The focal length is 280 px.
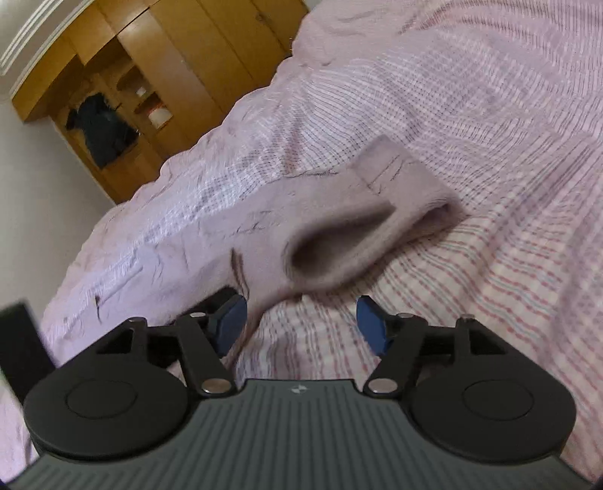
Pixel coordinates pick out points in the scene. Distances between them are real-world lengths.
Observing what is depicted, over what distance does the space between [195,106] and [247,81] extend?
22.51 inches

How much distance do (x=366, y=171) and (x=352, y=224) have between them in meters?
0.067

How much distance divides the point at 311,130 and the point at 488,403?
1.338ft

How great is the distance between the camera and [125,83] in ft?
8.499

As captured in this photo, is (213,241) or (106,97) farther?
(106,97)

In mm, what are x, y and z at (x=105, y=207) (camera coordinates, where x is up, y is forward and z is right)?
(483, 3203, -2605)

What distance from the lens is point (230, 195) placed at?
44.5 cm

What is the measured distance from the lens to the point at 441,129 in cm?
25.0

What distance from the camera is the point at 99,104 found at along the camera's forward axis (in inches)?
102.35

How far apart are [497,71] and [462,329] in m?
0.340

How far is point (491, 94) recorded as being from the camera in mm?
229

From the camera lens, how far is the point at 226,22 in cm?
210.8

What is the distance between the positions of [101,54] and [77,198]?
179.9 cm

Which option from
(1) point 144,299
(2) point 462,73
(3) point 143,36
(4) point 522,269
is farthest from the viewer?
(3) point 143,36

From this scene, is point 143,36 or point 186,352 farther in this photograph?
point 143,36

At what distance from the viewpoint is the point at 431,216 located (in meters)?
0.177

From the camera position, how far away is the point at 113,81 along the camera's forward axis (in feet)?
8.327

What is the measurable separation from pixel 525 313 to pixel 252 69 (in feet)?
9.637

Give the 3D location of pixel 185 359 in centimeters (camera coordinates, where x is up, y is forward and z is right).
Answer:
(-3.2, 6.8, -3.0)

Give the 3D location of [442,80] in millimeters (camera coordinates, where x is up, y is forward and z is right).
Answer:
(201, 273, 181)

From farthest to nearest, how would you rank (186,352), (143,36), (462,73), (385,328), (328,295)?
(143,36) > (462,73) > (328,295) > (385,328) > (186,352)

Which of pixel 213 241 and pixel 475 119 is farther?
pixel 213 241

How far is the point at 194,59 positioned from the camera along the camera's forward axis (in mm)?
2222
